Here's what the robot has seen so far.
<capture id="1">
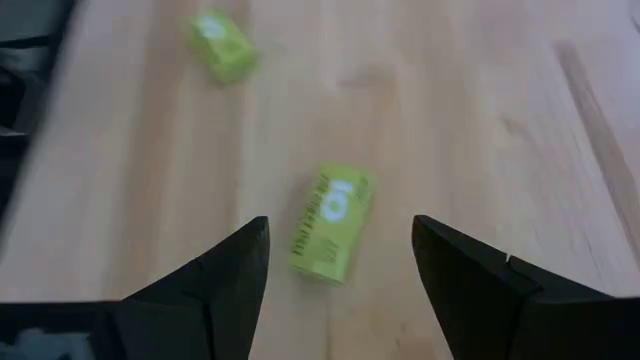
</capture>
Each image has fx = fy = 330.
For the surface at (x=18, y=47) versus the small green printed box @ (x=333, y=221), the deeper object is the surface at (x=18, y=47).
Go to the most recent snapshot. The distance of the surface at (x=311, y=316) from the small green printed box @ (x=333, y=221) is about 4.4cm.
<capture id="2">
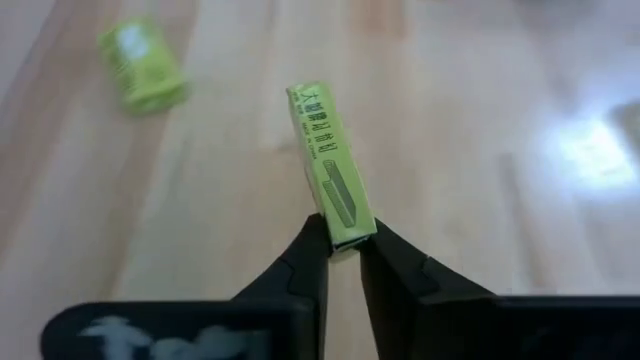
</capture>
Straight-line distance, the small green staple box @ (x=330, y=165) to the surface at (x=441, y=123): 11.4cm.
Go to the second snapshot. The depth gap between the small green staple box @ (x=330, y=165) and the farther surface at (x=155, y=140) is 5.9cm.
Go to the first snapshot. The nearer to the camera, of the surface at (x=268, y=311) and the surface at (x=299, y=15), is the surface at (x=268, y=311).
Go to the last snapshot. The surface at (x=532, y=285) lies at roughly 15.0cm from the camera.
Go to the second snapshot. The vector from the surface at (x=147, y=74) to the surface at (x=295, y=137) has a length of 7.7cm.
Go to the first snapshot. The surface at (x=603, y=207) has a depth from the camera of 14.5cm.
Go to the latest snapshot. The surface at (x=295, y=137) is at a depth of 16.6cm.
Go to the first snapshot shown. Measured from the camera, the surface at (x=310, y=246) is 14.4cm away.
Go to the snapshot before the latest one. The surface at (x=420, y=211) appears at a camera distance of 15.6cm.
